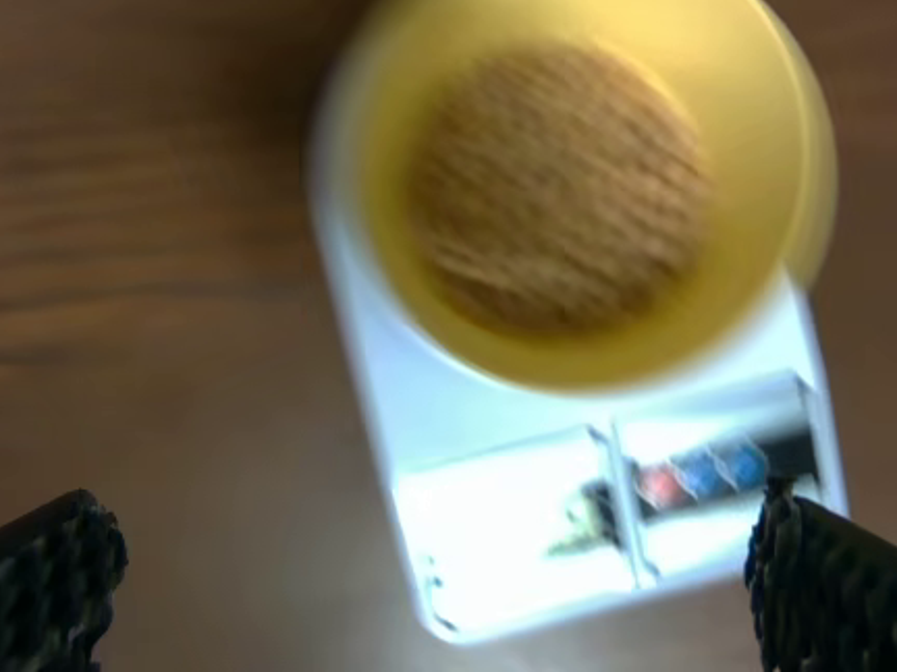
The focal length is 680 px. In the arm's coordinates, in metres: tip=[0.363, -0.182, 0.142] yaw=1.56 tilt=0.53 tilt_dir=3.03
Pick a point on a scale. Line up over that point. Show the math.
Scale: at (572, 498)
Where the gripper would land: (411, 428)
Gap right in the picture: about 0.054 m
Gap up in the picture: about -0.023 m
Picture right, in the arm's axes = (cos(yaw), sin(yaw)) = (cos(1.56), sin(1.56)) = (0.011, 1.000)
Picture up, in the arm's axes = (-sin(yaw), cos(yaw)) = (-1.000, 0.011)
Move = gap right * picture right + gap up * picture up = 0.054 * (0.011, 1.000) + (-0.023) * (-1.000, 0.011) = (0.024, 0.054) m
New position = tip + move = (0.363, -0.182) + (0.024, 0.054) = (0.387, -0.128) m
Length of the move = sqrt(0.024^2 + 0.054^2) = 0.059 m
Lined up before moving (within 0.02 m)? 0.059 >= 0.02, so no
